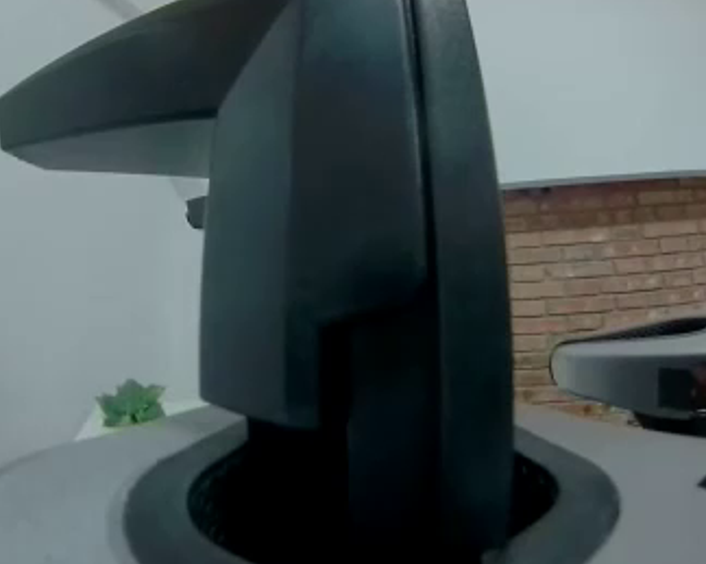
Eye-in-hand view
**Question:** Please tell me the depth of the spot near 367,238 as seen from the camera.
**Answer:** 6.7 centimeters

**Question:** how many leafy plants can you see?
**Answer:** there's one leafy plant.

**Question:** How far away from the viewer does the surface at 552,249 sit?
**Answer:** 100.8 centimeters

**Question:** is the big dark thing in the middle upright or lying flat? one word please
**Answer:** upright

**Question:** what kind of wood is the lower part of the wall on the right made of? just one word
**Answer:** brick

